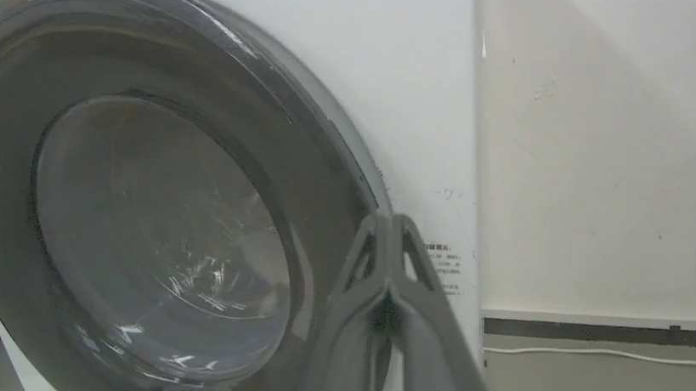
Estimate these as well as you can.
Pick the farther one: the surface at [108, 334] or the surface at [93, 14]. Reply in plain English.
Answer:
Farther: the surface at [108, 334]
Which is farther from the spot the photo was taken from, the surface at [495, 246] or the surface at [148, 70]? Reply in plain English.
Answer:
The surface at [495, 246] is the more distant one.
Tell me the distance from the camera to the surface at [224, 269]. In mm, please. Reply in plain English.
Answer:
Approximately 443 millimetres.
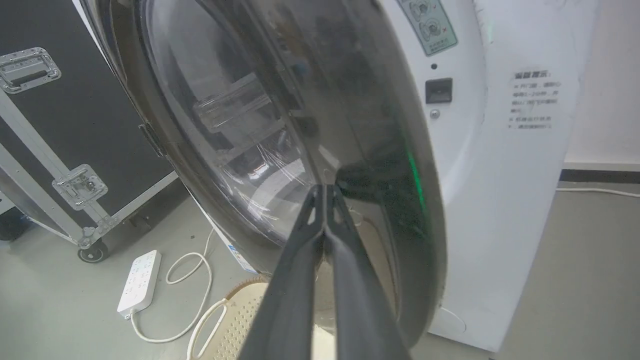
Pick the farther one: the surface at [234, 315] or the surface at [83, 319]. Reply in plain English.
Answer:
Farther: the surface at [83, 319]
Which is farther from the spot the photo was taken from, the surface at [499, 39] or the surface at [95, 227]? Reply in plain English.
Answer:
The surface at [95, 227] is the more distant one.
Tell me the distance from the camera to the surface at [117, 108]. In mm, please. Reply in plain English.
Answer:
Approximately 911 millimetres.
